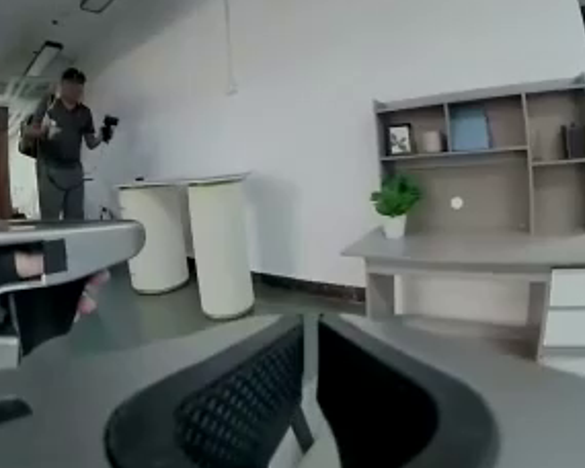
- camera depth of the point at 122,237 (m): 0.2
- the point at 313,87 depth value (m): 1.6
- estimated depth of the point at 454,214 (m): 1.3
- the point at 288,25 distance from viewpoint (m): 1.6
